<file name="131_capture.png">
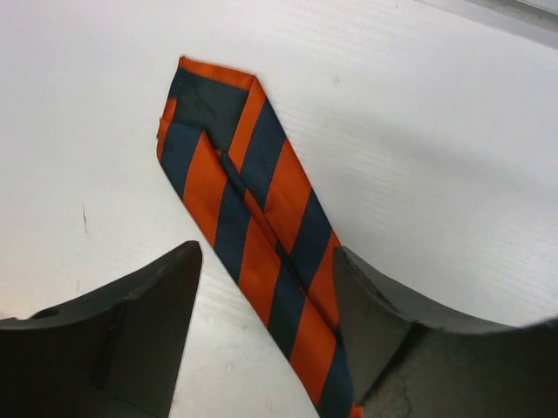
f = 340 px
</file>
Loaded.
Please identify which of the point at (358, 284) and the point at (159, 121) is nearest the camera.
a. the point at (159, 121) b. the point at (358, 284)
b
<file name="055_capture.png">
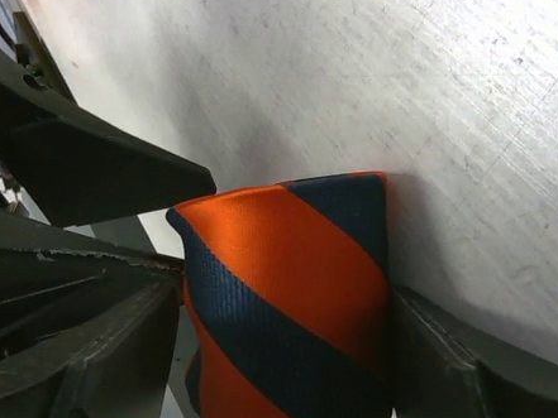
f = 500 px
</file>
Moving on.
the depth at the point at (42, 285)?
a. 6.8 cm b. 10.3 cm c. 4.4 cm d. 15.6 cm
d
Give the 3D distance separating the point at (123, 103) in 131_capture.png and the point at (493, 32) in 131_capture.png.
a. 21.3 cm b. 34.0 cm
a
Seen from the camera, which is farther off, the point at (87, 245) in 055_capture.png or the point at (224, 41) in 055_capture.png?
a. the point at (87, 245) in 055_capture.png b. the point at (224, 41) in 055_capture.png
b
